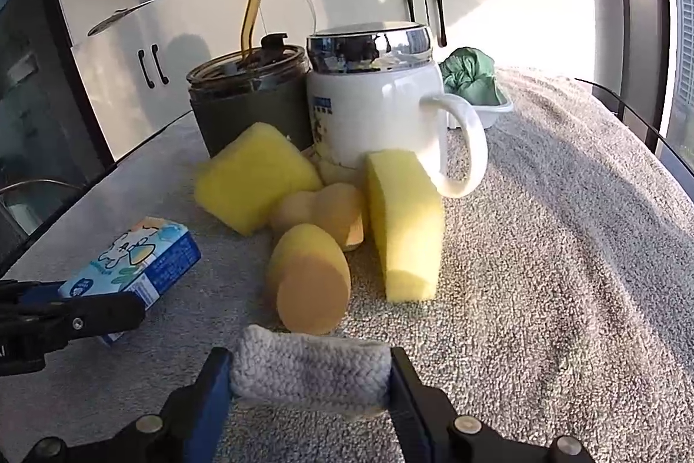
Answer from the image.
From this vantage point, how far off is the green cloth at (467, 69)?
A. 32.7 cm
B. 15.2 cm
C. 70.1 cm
A. 32.7 cm

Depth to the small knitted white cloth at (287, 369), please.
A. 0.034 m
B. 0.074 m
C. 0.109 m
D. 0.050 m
C. 0.109 m

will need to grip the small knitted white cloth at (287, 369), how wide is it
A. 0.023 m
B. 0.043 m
A. 0.023 m

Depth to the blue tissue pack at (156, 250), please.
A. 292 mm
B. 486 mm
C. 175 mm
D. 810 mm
C. 175 mm

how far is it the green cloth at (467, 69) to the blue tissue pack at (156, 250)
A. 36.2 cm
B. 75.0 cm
A. 36.2 cm

